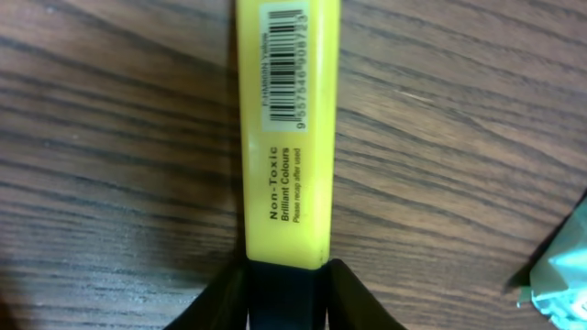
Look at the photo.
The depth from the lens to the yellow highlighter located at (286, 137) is 7.3 centimeters.
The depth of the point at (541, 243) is 13.4 centimeters.
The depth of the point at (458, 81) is 10.4 centimeters.
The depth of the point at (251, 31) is 7.0 centimeters.
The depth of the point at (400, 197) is 10.9 centimeters.
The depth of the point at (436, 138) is 10.7 centimeters.
